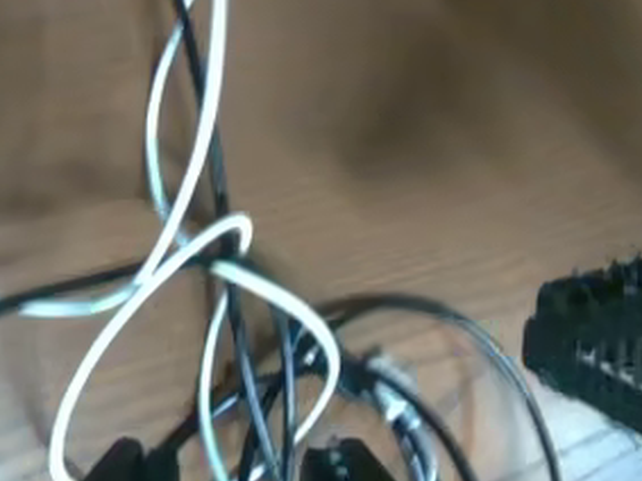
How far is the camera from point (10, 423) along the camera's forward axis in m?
0.218

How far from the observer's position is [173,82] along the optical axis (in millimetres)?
256

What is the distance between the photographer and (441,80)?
1.123 ft

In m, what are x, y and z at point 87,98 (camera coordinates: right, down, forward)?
(-0.077, -0.047, 0.235)

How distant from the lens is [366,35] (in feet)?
1.030

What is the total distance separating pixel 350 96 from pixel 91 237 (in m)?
0.127

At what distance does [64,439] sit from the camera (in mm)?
229

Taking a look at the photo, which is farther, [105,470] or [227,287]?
[227,287]

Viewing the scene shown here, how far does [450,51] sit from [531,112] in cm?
6.4

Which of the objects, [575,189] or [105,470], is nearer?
[105,470]

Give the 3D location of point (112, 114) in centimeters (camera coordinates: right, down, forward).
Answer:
(-7.0, -4.2, 24.1)

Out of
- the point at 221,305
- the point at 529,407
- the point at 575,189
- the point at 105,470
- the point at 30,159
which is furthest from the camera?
the point at 575,189

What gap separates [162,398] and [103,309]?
0.124 feet

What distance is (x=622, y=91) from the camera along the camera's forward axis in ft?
1.433

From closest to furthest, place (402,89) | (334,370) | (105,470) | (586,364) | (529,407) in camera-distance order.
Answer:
(105,470)
(586,364)
(334,370)
(402,89)
(529,407)

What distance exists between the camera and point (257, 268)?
0.273 metres

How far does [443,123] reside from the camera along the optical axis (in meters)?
0.343

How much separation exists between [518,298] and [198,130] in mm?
192

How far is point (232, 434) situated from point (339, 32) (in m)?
0.165

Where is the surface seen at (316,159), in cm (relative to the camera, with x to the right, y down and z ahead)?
(-0.3, -3.2, 29.5)

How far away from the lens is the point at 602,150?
42.2 cm

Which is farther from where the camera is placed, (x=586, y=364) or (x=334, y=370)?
(x=334, y=370)

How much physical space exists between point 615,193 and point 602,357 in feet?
0.824
